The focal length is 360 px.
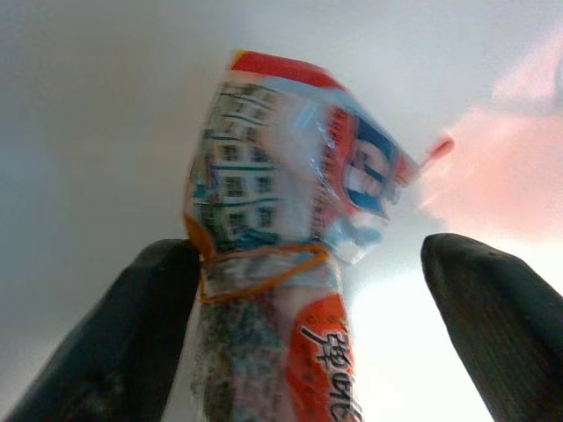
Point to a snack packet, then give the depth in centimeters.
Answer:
[290,237], 8.5 centimeters

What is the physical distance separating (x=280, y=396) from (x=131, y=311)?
0.04 metres

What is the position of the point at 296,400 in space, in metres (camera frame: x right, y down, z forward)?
(0.003, 0.039, 0.073)

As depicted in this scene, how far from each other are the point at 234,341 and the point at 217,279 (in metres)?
0.01

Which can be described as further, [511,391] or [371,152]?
[371,152]

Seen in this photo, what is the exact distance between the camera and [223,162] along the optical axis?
0.275ft

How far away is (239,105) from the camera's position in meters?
0.09

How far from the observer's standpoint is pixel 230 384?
0.08 m

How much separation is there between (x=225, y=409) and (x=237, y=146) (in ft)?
0.19

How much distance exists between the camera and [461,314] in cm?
8.2

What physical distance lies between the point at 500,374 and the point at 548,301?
1.7 centimetres

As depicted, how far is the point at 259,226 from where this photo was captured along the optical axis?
0.278 feet

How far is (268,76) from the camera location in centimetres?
8.9

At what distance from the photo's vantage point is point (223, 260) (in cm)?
8.5

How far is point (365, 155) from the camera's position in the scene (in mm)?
97

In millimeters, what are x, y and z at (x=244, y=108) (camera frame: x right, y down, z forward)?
(-9, -25, 87)
